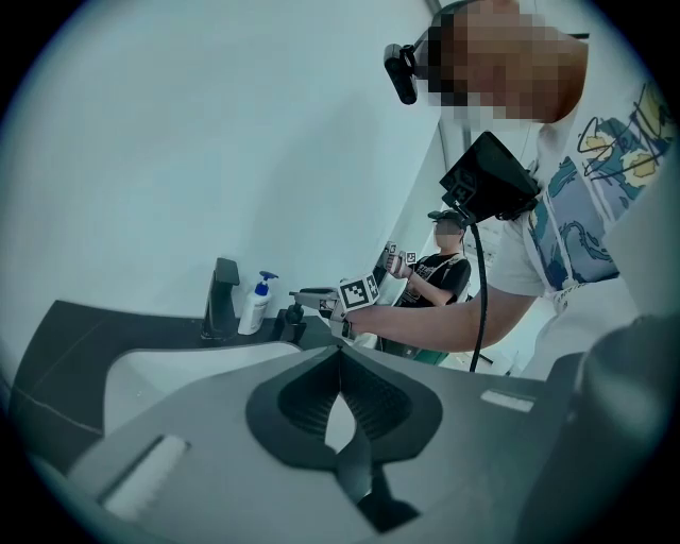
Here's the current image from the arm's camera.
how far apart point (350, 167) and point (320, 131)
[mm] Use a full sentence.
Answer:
The distance of point (350, 167) from point (320, 131) is about 148 millimeters.
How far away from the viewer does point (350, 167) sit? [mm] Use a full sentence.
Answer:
The distance from the camera to point (350, 167) is 459 millimeters.
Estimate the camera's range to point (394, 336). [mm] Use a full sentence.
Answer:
Along the camera's viewing axis, point (394, 336) is 337 millimeters out.
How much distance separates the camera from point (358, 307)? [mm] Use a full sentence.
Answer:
From the lens, point (358, 307) is about 338 millimeters away.
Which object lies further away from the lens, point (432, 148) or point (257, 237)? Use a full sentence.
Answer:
Comparing point (432, 148) with point (257, 237), the object at greater depth is point (432, 148).
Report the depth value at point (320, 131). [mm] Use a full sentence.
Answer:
The estimated depth of point (320, 131) from the camera is 343 millimeters.
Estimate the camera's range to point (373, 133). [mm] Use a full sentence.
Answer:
Point (373, 133) sits 449 millimeters from the camera.
